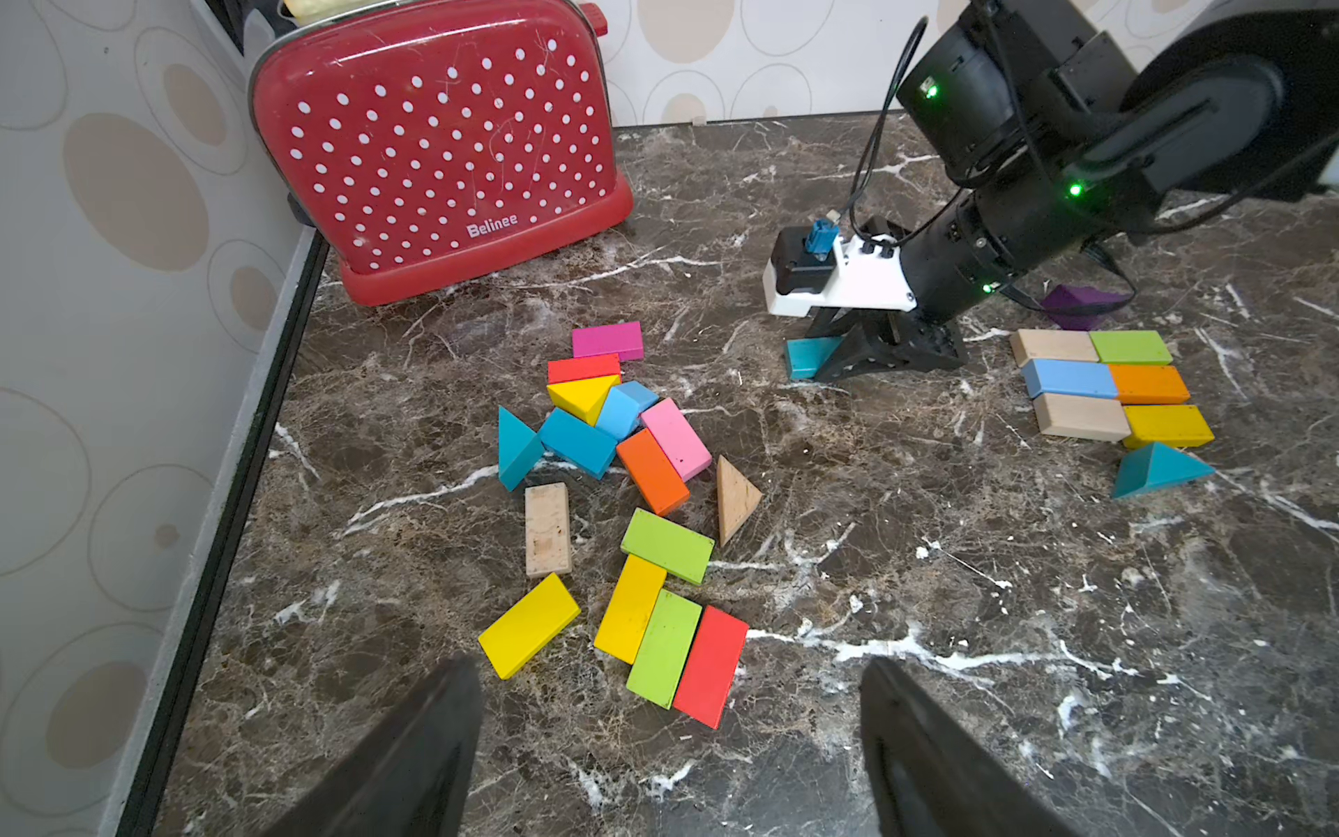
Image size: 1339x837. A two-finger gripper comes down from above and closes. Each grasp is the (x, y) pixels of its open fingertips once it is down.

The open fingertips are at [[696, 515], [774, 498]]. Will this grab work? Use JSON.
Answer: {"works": true}

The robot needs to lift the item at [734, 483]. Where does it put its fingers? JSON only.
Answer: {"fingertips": [[703, 506], [769, 502]]}

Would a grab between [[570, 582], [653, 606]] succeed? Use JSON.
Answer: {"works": false, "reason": "finger_hits_object"}

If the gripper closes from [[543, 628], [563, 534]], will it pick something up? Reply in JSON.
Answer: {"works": false, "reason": "too_narrow"}

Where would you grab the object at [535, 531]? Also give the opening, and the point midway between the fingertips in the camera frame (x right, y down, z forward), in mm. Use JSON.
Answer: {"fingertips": [[513, 570], [594, 588]], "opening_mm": 60, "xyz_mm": [-77, 106, 328]}

